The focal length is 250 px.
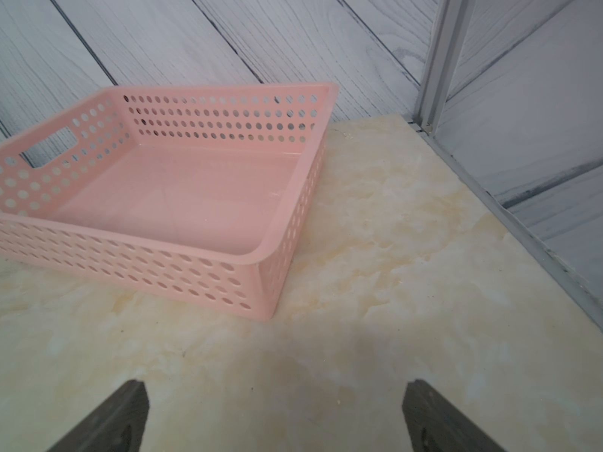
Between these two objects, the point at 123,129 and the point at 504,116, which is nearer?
the point at 504,116

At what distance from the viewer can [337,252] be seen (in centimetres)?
23.1

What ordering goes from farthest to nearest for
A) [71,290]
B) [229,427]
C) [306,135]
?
1. [306,135]
2. [71,290]
3. [229,427]

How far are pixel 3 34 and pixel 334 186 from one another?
474mm

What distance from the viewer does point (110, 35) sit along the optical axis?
33.1cm

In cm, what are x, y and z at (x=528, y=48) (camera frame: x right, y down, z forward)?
(23.9, -17.5, 29.3)

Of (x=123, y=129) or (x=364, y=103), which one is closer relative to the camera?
(x=123, y=129)

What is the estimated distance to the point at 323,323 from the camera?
0.613ft

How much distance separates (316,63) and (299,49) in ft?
0.104

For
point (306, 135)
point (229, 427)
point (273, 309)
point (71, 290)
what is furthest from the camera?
point (306, 135)

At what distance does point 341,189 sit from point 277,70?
8.55 inches

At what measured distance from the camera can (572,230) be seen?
264 mm

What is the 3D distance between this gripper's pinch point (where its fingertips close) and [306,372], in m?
0.082

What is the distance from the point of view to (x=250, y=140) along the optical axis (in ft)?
1.082

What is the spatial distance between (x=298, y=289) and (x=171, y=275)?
96 mm

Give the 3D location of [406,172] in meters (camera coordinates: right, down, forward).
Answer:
(0.121, -0.057, 0.307)

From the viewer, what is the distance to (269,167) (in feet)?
1.032

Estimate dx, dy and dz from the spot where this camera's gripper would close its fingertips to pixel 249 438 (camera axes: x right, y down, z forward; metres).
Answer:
(-0.024, 0.062, 0.049)

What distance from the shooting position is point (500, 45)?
0.324 metres

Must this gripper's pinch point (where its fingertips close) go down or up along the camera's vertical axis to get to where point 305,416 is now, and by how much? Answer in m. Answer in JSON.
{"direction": "down", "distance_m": 0.053}

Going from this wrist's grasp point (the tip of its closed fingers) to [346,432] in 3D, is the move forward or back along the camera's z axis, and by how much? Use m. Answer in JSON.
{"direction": "forward", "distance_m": 0.051}

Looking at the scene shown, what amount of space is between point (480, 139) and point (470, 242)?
0.195 m

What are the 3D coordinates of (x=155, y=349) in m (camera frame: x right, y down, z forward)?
(-0.108, 0.085, 0.177)

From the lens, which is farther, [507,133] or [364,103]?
[364,103]

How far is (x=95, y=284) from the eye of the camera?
21.5 centimetres

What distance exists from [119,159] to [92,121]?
5.3 cm

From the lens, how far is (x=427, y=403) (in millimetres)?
80
